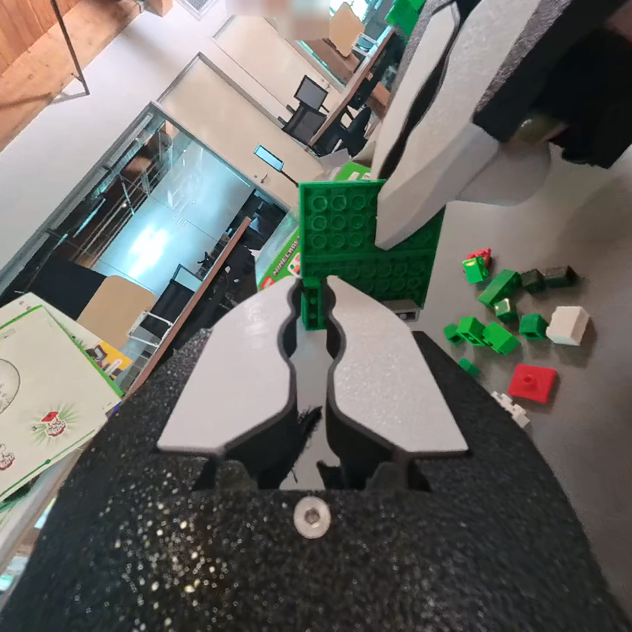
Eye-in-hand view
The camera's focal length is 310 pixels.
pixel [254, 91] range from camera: 401.7 centimeters
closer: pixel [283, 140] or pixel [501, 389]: Pixel [501, 389]
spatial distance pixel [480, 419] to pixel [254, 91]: 506.8 centimeters
